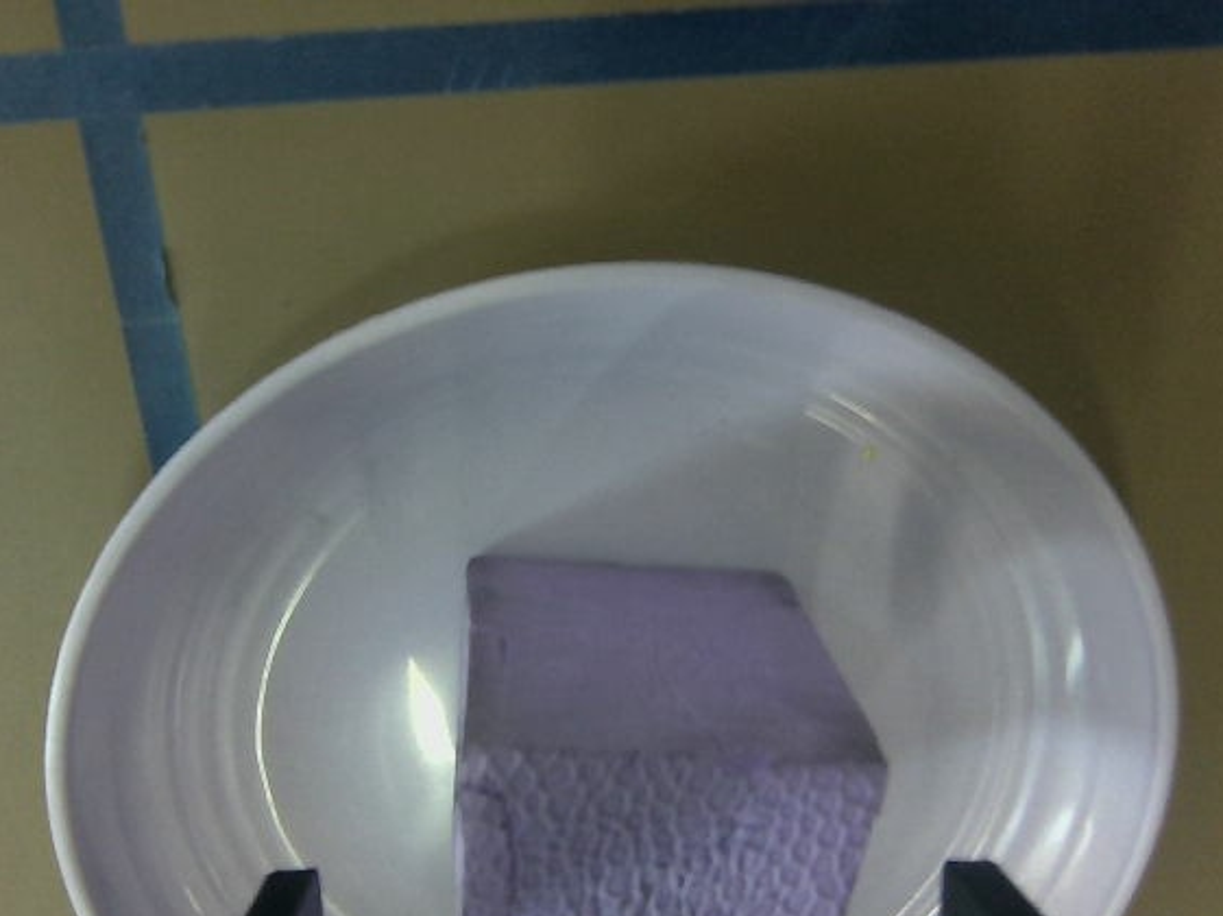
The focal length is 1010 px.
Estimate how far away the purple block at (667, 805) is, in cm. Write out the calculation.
Real span ≈ 5.6 cm
Endpoints: (458, 802), (876, 809)
Span in the image = √((876 − 458)² + (809 − 802)²) = 418 px
Distance from the camera = focal length × real span / span in the image = 1010 × 5.6 / 418 = 13.5 cm
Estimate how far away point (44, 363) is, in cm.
17.3
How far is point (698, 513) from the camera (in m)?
0.184
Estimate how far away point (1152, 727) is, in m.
0.177
